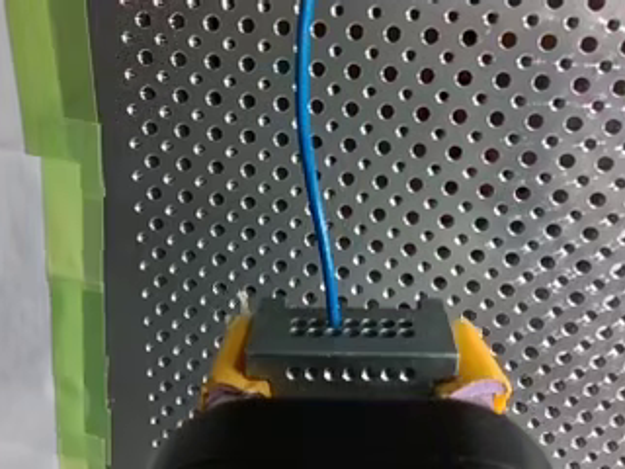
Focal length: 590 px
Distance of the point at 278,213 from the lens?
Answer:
36.1 cm from the camera.
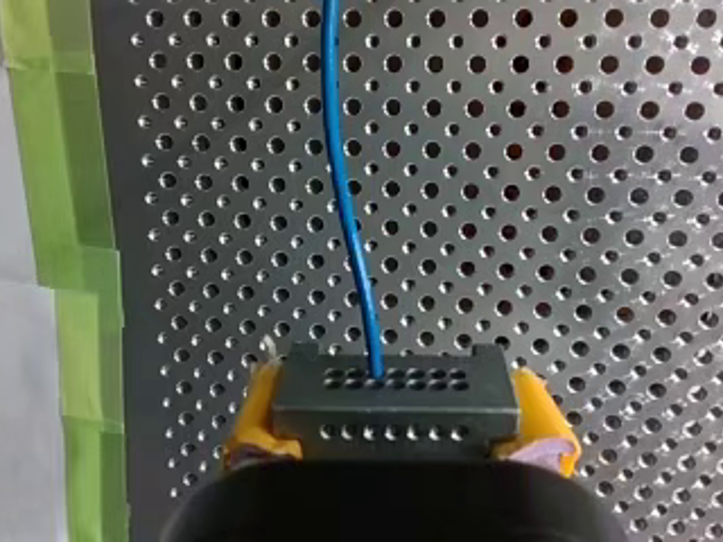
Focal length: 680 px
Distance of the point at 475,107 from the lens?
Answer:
33.3 cm from the camera.
